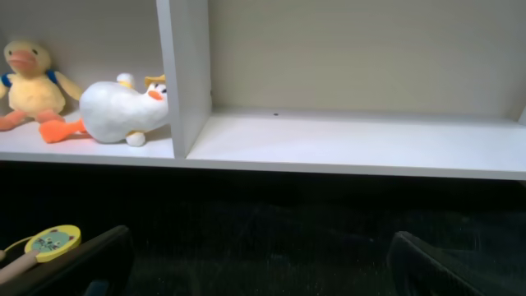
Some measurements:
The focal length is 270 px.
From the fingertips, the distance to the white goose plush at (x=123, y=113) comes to 28.7 centimetres.
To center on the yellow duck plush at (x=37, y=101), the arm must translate left.
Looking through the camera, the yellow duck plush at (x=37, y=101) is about 37.9 centimetres away.
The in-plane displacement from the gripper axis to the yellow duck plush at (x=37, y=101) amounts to 32.4 centimetres to the left and 4.5 centimetres down.
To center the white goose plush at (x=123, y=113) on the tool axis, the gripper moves 17.0 centimetres to the left and 4.0 centimetres down.
